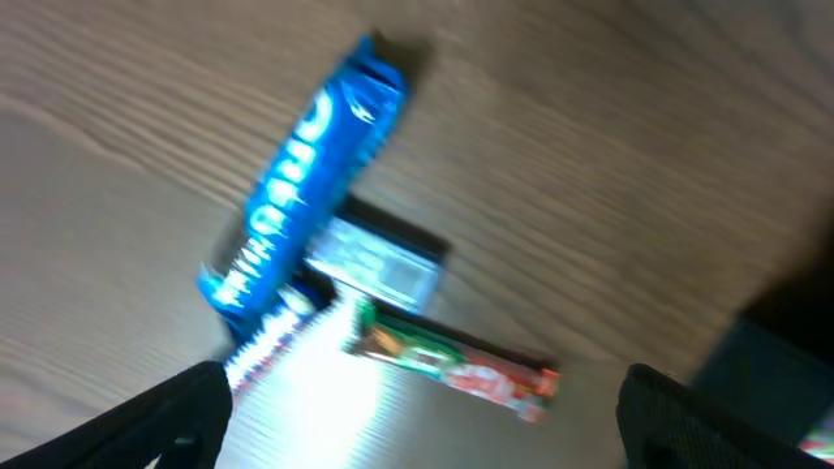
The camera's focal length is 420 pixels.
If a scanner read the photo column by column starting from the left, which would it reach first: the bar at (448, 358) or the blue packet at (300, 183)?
The blue packet.
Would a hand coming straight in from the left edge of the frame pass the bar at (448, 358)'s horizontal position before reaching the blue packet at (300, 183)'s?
No.
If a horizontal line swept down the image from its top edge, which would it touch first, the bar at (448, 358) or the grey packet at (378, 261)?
The grey packet.
